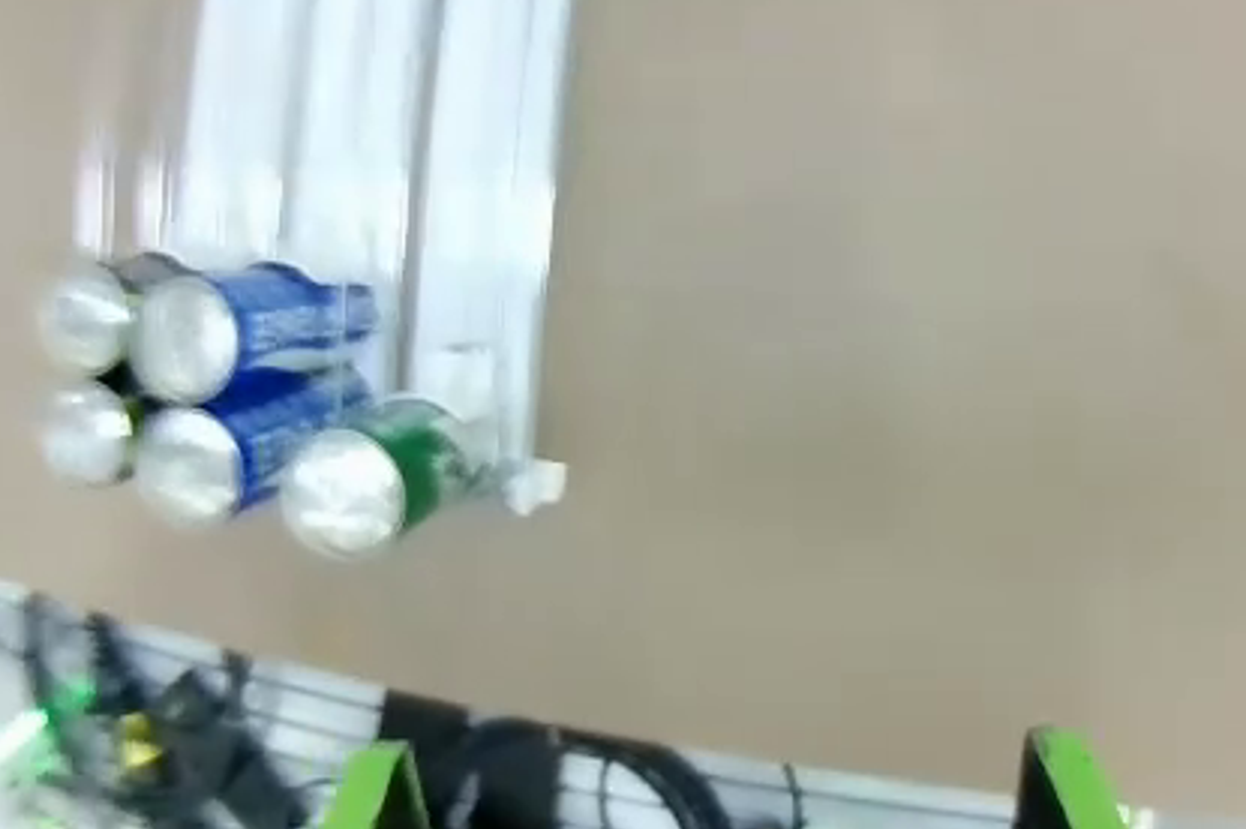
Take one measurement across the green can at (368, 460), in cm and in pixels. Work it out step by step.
Actual size ~ 4.7 cm
Edge pixels: (349, 422), (404, 532)
Size in pixels = sqrt((404 - 349)**2 + (532 - 422)**2) = 123 px
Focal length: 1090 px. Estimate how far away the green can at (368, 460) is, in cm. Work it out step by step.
Distance from the camera = focal length * actual size / size in pixels = 1090 * 4.7 / 123 = 41.7 cm
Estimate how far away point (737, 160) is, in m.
0.500
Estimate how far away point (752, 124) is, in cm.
49.6
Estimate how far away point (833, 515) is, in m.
0.522
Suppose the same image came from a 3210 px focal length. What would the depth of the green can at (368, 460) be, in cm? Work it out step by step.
Distance from the camera = focal length * actual size / size in pixels = 3210 * 4.7 / 123 = 122.7 cm
